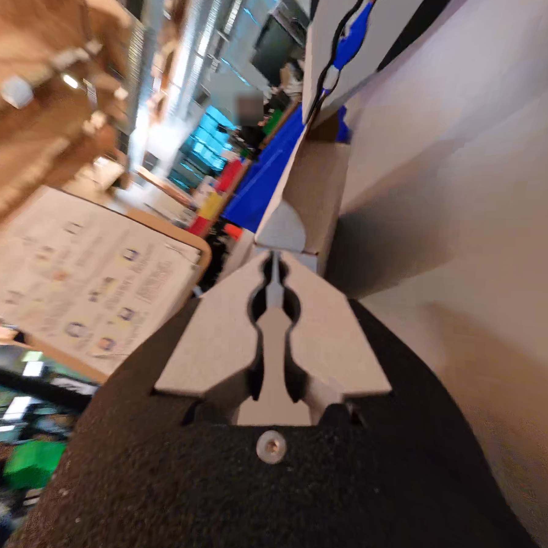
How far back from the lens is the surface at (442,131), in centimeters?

approximately 26.2 cm

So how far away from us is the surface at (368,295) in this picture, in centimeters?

approximately 21.7 cm

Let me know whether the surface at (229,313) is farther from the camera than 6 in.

no

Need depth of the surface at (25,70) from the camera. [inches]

approximately 107.7 in

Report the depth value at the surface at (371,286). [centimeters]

approximately 21.9 cm

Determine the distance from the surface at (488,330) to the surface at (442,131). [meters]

approximately 0.231 m

